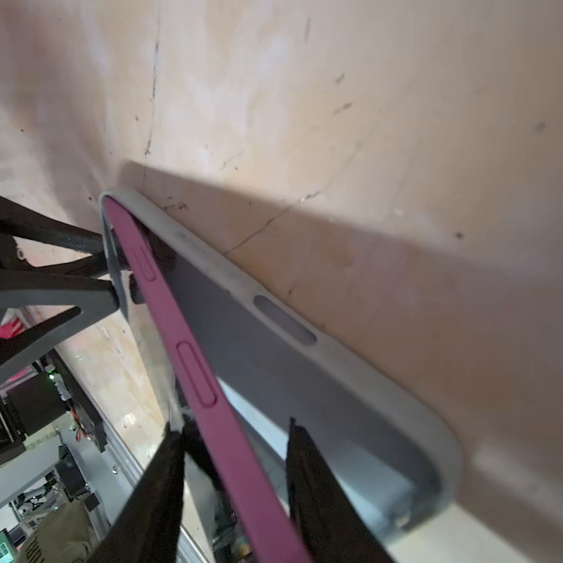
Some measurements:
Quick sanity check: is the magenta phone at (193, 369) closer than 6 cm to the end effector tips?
yep
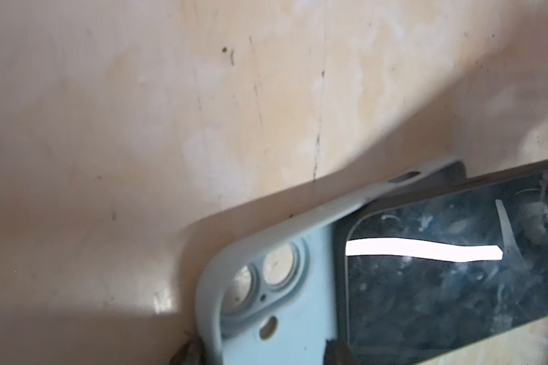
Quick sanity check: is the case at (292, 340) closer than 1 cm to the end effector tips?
nope
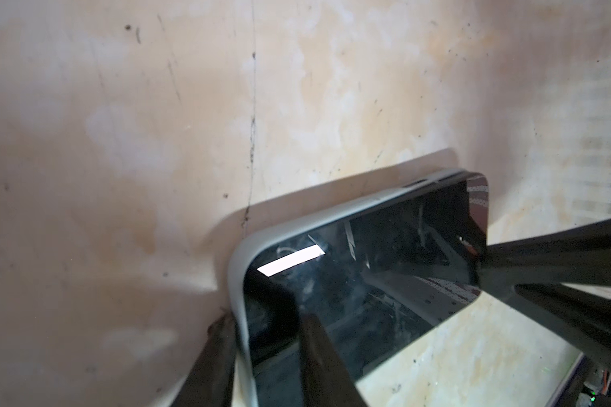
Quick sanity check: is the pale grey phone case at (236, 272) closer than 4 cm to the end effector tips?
yep
